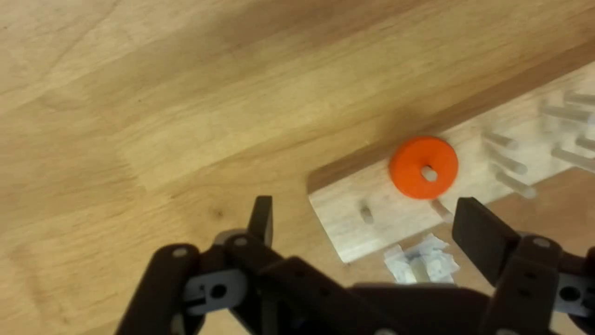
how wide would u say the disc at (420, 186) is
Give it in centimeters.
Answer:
3.7 cm
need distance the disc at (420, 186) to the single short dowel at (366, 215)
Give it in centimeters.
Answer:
3.7 cm
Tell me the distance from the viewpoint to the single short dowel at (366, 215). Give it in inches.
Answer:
8.2 in
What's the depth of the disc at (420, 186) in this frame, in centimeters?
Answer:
19.5 cm
